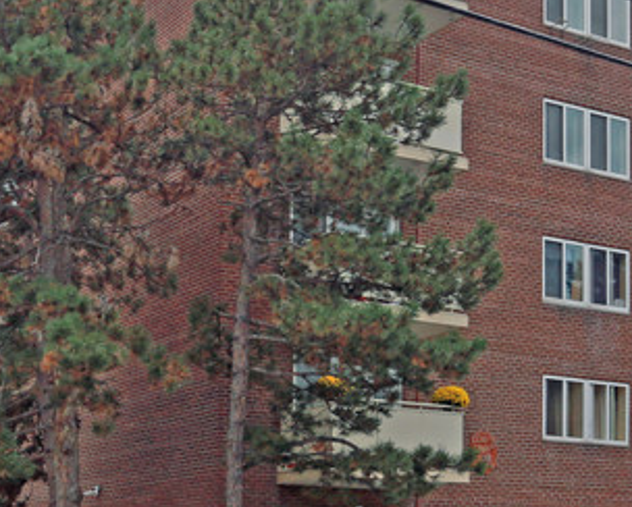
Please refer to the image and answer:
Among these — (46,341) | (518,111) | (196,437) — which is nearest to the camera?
(46,341)

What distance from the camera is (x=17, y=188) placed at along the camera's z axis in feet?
85.3

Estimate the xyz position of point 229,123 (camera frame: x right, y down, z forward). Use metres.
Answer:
(-1.38, -2.09, 25.68)

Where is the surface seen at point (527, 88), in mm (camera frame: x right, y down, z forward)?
(4423, -3482, 34116)

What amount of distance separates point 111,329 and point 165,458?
22.0 feet

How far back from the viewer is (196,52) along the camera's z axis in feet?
79.9

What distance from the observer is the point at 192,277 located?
2900 cm

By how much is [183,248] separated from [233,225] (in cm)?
308

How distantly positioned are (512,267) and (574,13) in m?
6.17

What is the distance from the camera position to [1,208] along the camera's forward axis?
25.8 meters

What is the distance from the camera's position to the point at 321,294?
82.7 ft

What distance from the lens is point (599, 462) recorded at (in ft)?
111

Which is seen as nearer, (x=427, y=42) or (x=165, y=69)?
(x=165, y=69)

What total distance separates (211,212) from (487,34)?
8143mm

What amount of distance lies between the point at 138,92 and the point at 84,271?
4.87 metres

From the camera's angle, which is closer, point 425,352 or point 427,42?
point 425,352

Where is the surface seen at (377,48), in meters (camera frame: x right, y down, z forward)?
(0.95, -3.20, 25.11)

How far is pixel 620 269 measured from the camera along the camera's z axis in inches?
1385

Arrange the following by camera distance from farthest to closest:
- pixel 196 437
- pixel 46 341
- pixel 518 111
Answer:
pixel 518 111 > pixel 196 437 > pixel 46 341

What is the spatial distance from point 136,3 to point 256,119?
2.73 meters

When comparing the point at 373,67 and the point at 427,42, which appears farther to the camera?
the point at 427,42

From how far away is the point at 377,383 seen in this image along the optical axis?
2578cm

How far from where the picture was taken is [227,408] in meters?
28.0
